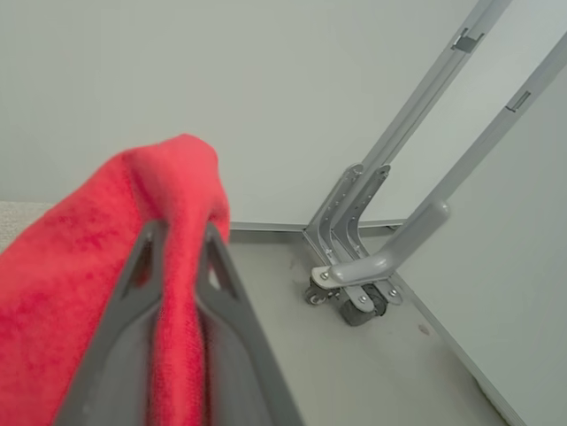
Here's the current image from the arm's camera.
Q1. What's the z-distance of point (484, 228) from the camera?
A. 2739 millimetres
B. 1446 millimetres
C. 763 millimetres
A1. C

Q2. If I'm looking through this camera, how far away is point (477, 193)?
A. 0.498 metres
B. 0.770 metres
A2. B

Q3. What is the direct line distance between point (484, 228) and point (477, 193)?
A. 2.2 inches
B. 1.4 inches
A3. A

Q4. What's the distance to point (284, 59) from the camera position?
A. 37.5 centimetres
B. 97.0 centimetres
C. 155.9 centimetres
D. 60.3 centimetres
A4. D

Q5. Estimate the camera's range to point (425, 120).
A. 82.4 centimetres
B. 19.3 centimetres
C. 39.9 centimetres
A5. A

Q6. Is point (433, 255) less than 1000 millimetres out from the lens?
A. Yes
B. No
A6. A

